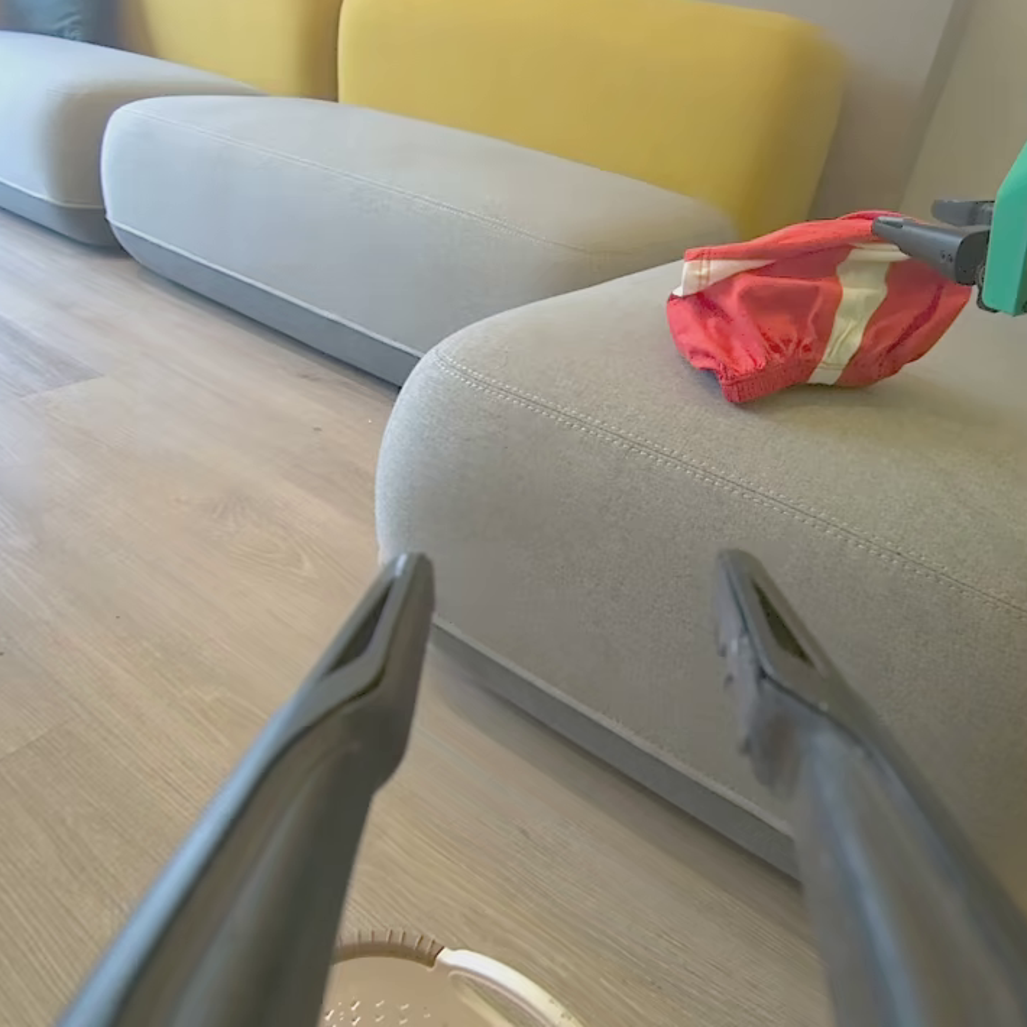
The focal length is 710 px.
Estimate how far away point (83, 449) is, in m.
0.936
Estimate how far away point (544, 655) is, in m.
0.559
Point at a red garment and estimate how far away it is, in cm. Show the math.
Location: (803, 305)
Edges: (804, 223), (833, 383)
Size in pixels = √((833 − 804)² + (383 − 223)²) = 163 px
True size ≈ 11.1 cm
Distance from the camera = focal length × true size / size in pixels = 710 × 11.1 / 163 = 48.3 cm
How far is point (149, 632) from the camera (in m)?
0.702
